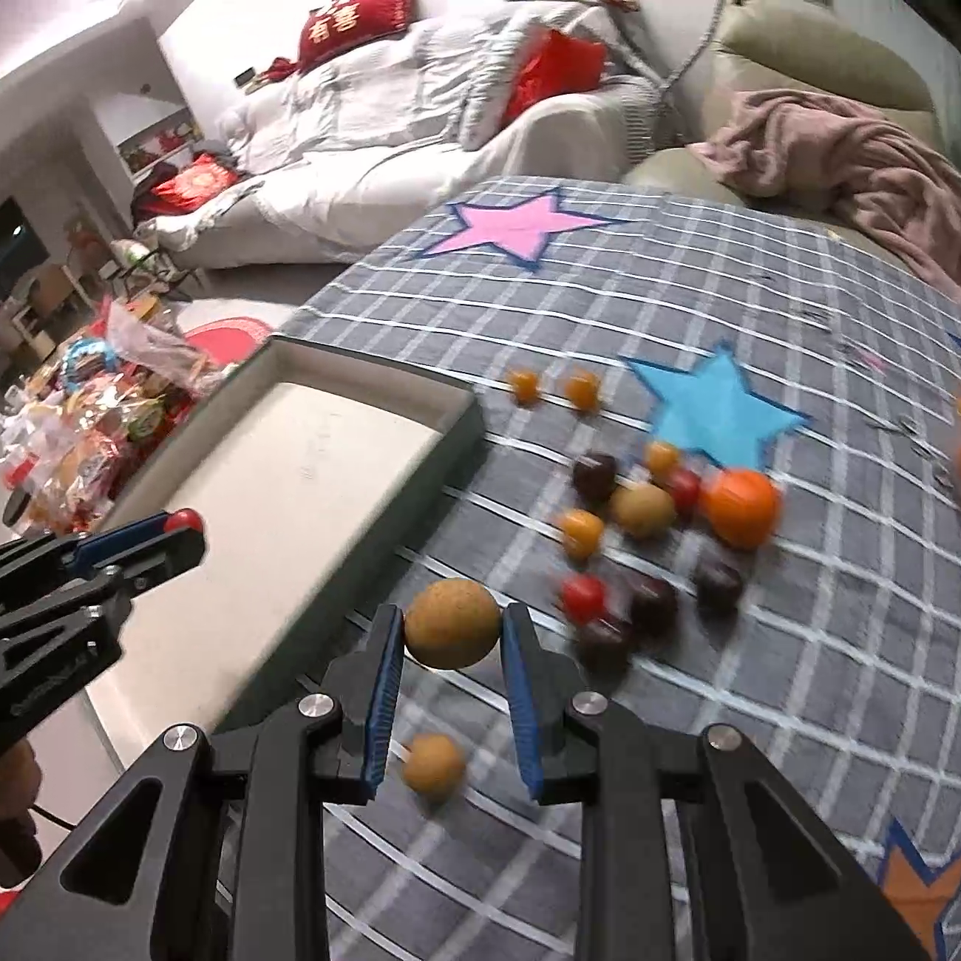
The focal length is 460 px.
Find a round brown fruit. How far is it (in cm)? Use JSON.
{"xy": [453, 624], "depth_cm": 11.3}
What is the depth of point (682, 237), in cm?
35.7
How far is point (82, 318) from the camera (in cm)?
306.1
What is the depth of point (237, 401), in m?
0.341
